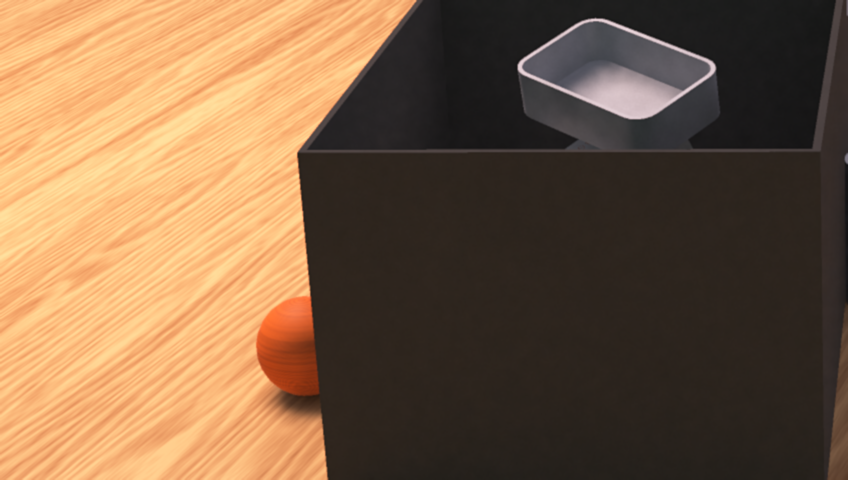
Q1. The spot at (563, 205) to the tray at (619, 88), how far?
A1. 0.9 feet

Q2. Ranking the spot at (720, 214) and the spot at (753, 50) by distance from the camera, which comes out farther?
A2. The spot at (753, 50)

Q3. Please compute the straight-line distance between the spot at (390, 247) and the spot at (663, 340).
A3. 0.5 feet

Q4. What's the distance from my viewpoint to the spot at (55, 143)?
A4. 7.0 feet

Q5. Which is the closer of the two, the tray at (619, 88) or the spot at (563, 205)?
A5. The spot at (563, 205)

Q6. Where along the depth axis is the spot at (287, 238), counting from the camera?
A6. 6.1 feet

